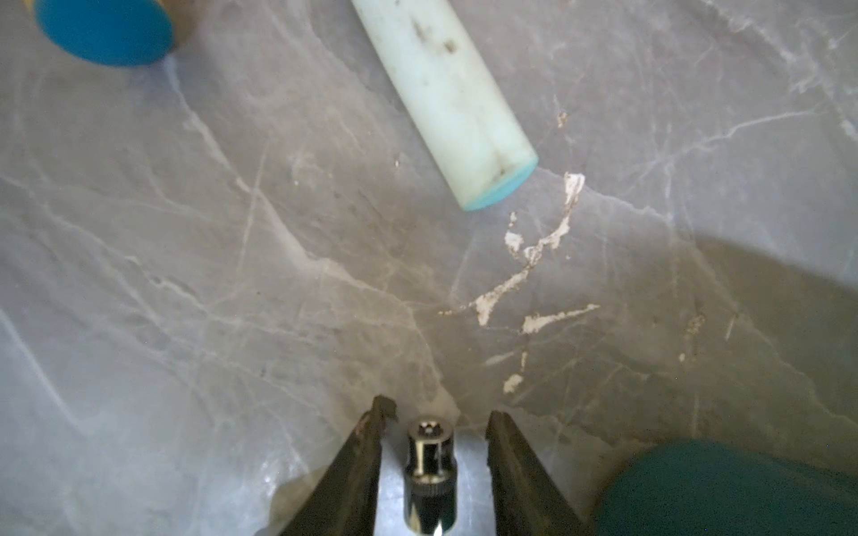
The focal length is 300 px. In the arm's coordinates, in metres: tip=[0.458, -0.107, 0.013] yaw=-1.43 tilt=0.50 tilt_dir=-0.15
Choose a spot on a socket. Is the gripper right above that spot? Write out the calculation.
Socket: at (431, 459)
Going straight down, the gripper lands at: (430, 429)
Error right in the image ≈ -0.001 m
Error up in the image ≈ -0.004 m
Image right, in the arm's axes = (cos(yaw), sin(yaw)) = (cos(-1.43), sin(-1.43)) = (0.140, -0.990)
Image up, in the arm's axes = (-sin(yaw), cos(yaw)) = (0.990, 0.140)
Move = error right × image right + error up × image up = -0.001 × (0.140, -0.990) + (-0.004) × (0.990, 0.140) = (-0.004, 0.000) m
Goal = tip + move = (0.458, -0.107) + (-0.004, 0.000) = (0.454, -0.107) m
Length of the move = √((-0.004)² + 0.000²) = 0.004 m
Lined up (within 0.02 m)? 0.004 < 0.02, so yes
